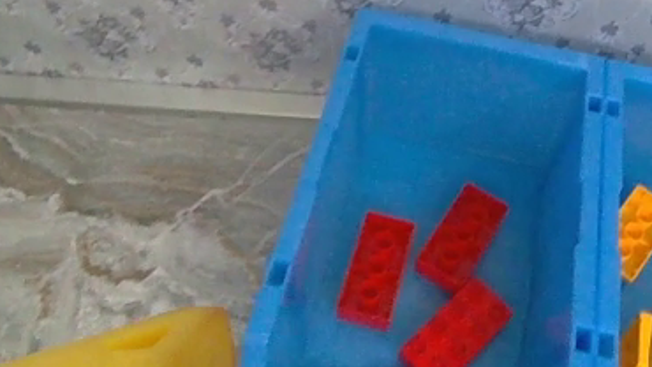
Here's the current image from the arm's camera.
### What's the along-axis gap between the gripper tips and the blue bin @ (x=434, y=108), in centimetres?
33.7 cm along the approach axis.

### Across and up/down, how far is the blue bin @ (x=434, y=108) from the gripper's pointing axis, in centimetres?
Go 0.2 cm left and 14.1 cm down.

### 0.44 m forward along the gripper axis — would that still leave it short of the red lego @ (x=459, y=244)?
No.

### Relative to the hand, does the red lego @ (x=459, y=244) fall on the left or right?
I'd say right.

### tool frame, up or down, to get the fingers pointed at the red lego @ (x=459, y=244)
Move down.

